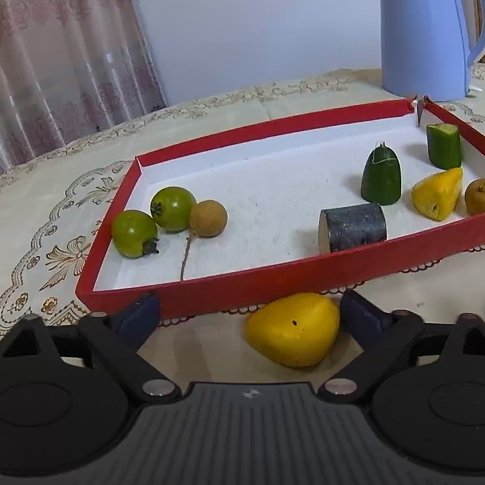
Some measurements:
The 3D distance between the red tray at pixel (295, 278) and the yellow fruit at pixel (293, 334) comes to 32 millimeters.
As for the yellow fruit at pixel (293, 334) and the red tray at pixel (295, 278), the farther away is the red tray.
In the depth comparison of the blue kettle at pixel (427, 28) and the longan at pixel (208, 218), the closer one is the longan.
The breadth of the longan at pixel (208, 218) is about 27 millimeters.
